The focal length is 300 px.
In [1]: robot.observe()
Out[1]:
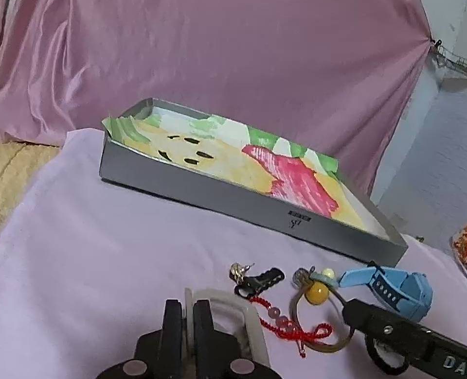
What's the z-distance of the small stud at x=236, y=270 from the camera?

0.206 m

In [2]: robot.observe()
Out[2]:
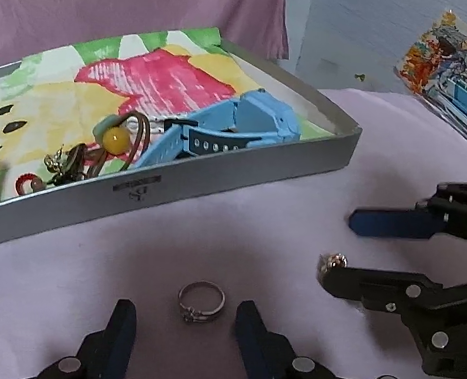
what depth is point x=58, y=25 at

0.662 m

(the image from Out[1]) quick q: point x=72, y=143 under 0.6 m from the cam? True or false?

True

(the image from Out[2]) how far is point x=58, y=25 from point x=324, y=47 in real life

1.084 m

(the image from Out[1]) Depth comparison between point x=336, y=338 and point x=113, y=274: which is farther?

Point x=336, y=338

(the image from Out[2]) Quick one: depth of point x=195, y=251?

0.145 m

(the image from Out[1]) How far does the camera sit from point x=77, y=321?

0.125 m

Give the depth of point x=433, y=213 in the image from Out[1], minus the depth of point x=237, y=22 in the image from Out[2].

0.192 m

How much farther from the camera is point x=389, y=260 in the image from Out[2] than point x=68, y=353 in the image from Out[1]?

0.061 m

